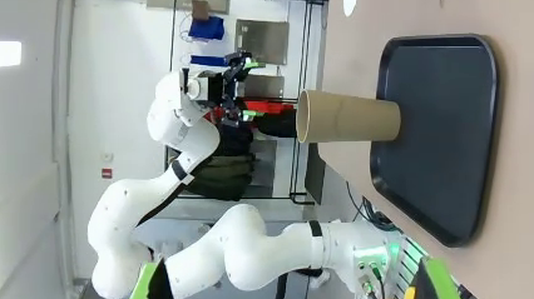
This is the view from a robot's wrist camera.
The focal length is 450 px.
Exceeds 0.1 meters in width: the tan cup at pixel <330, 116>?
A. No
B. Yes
A.
